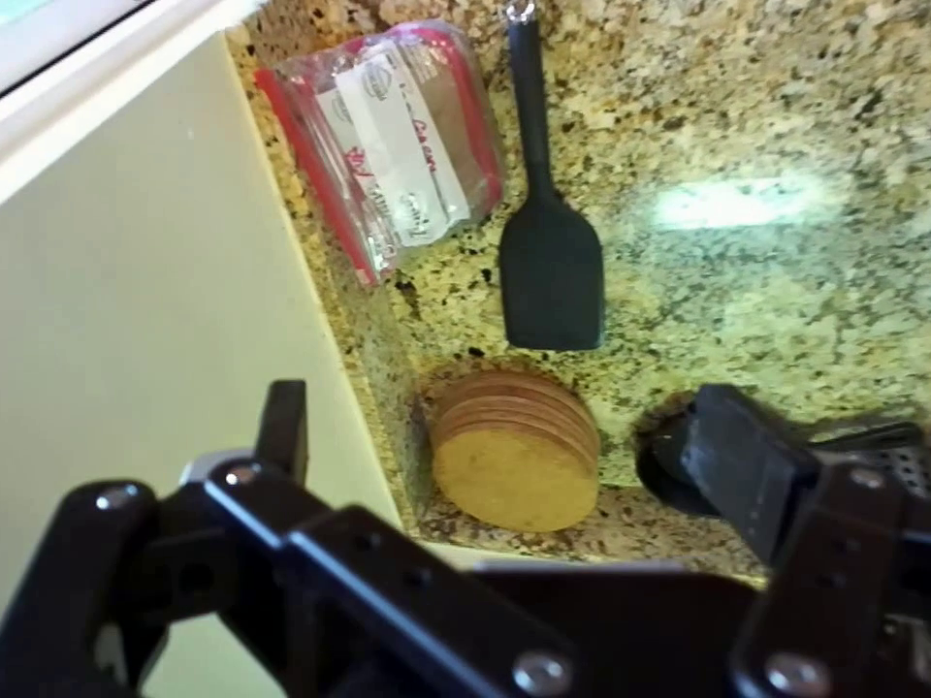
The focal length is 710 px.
From the black spatula at (552, 277) to the red-edged plastic bag at (379, 105) it is 0.241 metres.
The real width of the red-edged plastic bag at (379, 105) is roughly 0.155 metres.
